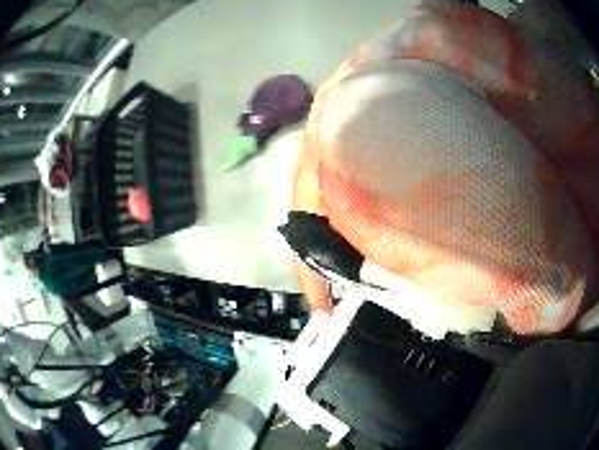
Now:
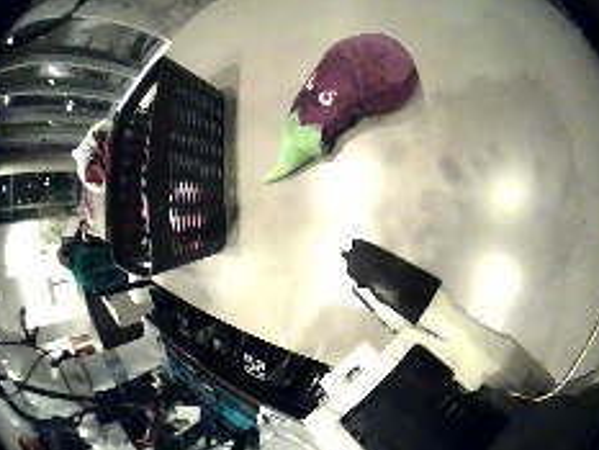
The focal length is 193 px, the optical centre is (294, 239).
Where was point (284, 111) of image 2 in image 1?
[231, 123]
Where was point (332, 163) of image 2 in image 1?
[263, 156]
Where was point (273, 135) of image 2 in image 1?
[225, 139]
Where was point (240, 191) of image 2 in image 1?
[204, 179]
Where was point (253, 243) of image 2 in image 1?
[216, 213]
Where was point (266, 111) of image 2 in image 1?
[219, 122]
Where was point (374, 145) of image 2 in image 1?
[287, 144]
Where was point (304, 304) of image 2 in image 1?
[254, 249]
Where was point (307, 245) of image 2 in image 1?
[252, 209]
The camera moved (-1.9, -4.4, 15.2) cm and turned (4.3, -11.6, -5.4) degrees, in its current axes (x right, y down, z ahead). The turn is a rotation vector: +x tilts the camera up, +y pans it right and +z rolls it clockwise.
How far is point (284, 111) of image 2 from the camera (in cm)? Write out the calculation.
Match in image 1: (231, 123)
Lens distortion: too large to triangulate
Depth ≈ 25.1 cm
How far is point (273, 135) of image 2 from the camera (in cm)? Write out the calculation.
Match in image 1: (225, 139)
Lens distortion: too large to triangulate
Depth ≈ 26.4 cm
